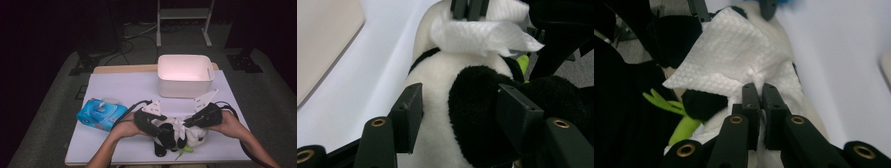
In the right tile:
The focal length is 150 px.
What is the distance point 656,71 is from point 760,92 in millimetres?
365

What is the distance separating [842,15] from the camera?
0.979 feet

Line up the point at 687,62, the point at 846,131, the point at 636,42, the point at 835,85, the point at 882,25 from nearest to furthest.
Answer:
the point at 687,62 < the point at 846,131 < the point at 835,85 < the point at 882,25 < the point at 636,42

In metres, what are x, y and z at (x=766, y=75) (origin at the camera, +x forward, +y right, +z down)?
(0.126, 0.020, -0.007)

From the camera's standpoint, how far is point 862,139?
0.21 metres

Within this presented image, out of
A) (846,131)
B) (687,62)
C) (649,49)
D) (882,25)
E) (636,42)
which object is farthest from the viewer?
(636,42)

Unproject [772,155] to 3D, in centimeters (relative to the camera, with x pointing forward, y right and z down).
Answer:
(8.3, 1.7, 3.9)

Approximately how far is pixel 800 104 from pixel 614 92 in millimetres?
324

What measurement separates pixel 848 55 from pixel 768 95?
24.7 centimetres

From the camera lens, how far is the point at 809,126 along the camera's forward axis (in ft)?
0.21

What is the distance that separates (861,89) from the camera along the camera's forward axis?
23.5 cm

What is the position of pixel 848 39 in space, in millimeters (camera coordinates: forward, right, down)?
(275, 192, -81)

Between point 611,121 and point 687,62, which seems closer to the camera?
point 687,62

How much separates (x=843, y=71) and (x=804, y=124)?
0.767 feet

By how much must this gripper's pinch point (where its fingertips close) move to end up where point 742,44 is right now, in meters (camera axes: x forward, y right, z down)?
(0.004, -0.008, -0.037)

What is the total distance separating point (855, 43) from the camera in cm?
27.0

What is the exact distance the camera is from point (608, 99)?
10.52 inches

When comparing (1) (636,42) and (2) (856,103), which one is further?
(1) (636,42)

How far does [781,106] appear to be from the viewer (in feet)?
0.25

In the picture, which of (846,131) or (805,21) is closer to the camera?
(846,131)

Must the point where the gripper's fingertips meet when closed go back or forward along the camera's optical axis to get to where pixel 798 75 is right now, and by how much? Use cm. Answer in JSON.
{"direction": "forward", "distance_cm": 13.9}

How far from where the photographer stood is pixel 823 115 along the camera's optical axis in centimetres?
22.3

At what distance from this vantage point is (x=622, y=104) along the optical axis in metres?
0.28

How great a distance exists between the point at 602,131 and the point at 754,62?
11.23 inches

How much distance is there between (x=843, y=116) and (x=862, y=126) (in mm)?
26

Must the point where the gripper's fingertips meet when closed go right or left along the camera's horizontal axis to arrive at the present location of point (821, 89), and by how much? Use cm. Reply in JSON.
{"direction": "right", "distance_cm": 11.6}

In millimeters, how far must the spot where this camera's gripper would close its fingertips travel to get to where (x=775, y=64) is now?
31
